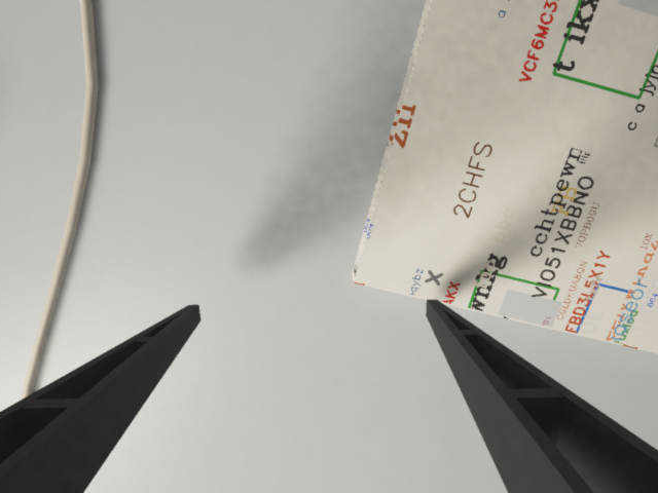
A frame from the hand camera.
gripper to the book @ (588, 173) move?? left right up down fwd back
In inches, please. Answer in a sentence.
Go 3.8 in right, 1.9 in up and 0.2 in forward.

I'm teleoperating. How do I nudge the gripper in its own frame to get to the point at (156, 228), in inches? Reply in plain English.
2.4 in left, 1.1 in up and 0.7 in forward in the gripper frame.

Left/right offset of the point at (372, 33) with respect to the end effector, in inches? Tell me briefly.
Best guess: 0.8 in right.

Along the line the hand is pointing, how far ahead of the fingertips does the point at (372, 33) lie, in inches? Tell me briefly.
0.7 in in the pointing direction.

